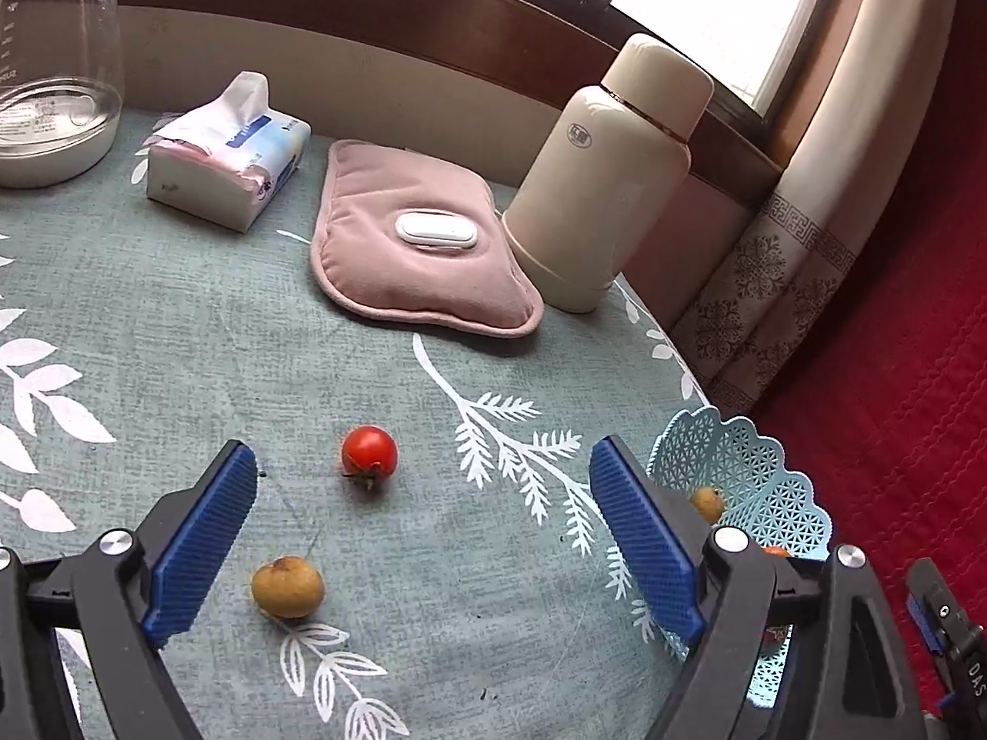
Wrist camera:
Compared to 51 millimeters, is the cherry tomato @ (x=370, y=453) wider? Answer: no
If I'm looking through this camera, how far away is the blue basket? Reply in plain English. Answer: Looks like 289 millimeters.
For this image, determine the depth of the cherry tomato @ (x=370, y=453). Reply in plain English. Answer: Roughly 214 millimeters from the viewpoint.
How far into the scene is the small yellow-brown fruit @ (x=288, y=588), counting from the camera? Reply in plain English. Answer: I'd say 152 millimeters.
